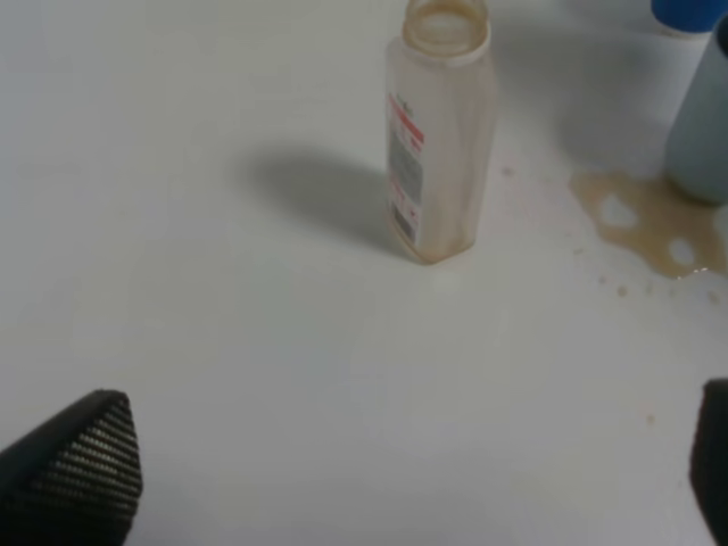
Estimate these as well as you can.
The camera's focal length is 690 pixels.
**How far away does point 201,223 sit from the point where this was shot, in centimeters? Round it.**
~41 centimeters

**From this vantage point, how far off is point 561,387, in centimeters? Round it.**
~34 centimeters

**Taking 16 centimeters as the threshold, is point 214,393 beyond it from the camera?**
Yes

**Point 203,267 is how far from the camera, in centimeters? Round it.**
~39 centimeters

